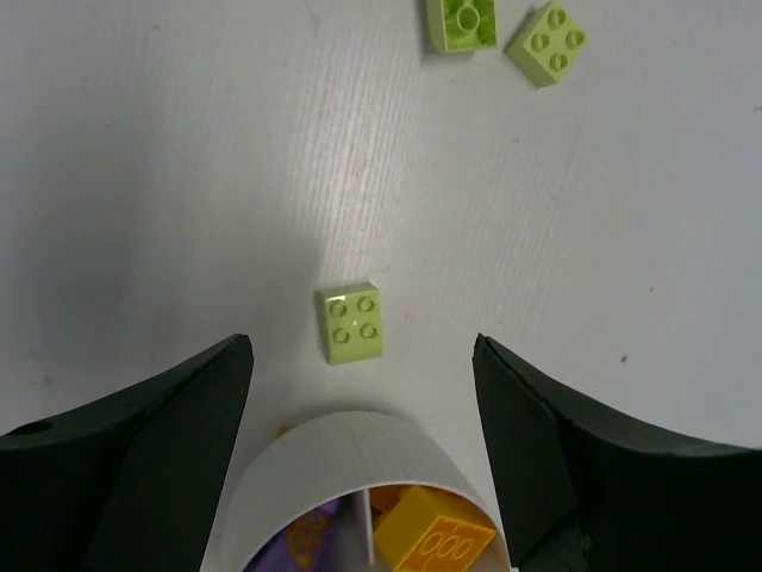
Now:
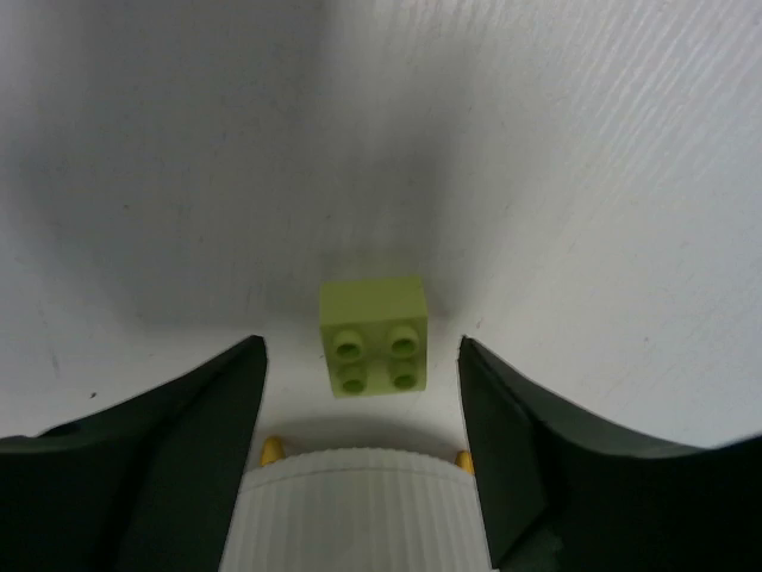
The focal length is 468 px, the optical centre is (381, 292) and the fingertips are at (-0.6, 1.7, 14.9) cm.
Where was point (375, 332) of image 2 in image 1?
[351, 293]
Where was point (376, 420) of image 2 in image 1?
[357, 390]
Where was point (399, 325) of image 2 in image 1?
[364, 288]
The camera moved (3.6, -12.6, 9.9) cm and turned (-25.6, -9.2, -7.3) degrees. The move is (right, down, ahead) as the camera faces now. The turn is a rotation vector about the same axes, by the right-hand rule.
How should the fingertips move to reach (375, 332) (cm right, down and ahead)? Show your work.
Match in image 1: (351, 293)
Lens distortion: small
Corrected for the turn = (351, 293) rotated by (25.6, 9.2, 7.3) degrees = (443, 70)
Disparity in y = 70 - 332 = -262 px
Pixels from centre = 70 - 292 = -222 px
Depth = (focal length * move down - pixels from centre * move ahead) / disparity = (468 * (-12.6) - (-222) * 9.9) / (-262) = (-5896.8 - (-2197.8)) / (-262) = -3699 / (-262) = 14.1 cm
Right of the camera = (x - centre x) * depth / focal length = (375 - 381) * 14.1 / 468 = -0.2 cm
Down from the camera = (y - centre y) * depth / focal length = (332 - 292) * 14.1 / 468 = 1.2 cm
From the fingertips = (right, down, depth) - fingertips = (-0.2, 1.2, 14.1) - (-0.6, 1.7, 14.9) = (0.4, -0.5, -0.8) cm
Between the fingers? yes
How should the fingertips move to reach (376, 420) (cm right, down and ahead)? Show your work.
Match in image 1: (357, 390)
Lens distortion: small
Corrected for the turn = (357, 390) rotated by (25.6, 9.2, 7.3) degrees = (435, 178)
Disparity in y = 178 - 420 = -242 px
Pixels from centre = 178 - 292 = -114 px
Depth = (focal length * move down - pixels from centre * move ahead) / disparity = (468 * (-12.6) - (-114) * 9.9) / (-242) = (-5896.8 - (-1128.6)) / (-242) = -4768.2 / (-242) = 19.7 cm
Right of the camera = (x - centre x) * depth / focal length = (376 - 381) * 19.7 / 468 = -0.2 cm
Down from the camera = (y - centre y) * depth / focal length = (420 - 292) * 19.7 / 468 = 5.4 cm
From the fingertips = (right, down, depth) - fingertips = (-0.2, 5.4, 19.7) - (-0.6, 1.7, 14.9) = (0.4, 3.7, 4.8) cm
Between the fingers? no
